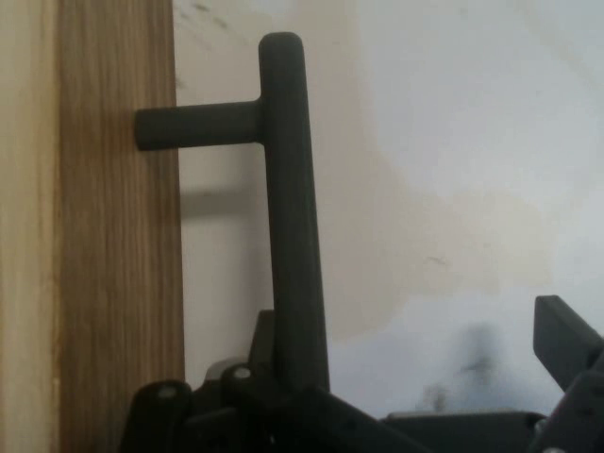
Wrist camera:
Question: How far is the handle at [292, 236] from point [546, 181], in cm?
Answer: 13.5

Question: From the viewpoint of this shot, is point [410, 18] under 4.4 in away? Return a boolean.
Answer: false

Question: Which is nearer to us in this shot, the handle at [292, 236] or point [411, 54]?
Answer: handle at [292, 236]

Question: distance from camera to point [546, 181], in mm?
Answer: 242

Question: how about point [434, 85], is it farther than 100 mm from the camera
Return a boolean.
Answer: true

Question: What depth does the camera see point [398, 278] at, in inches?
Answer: 9.3

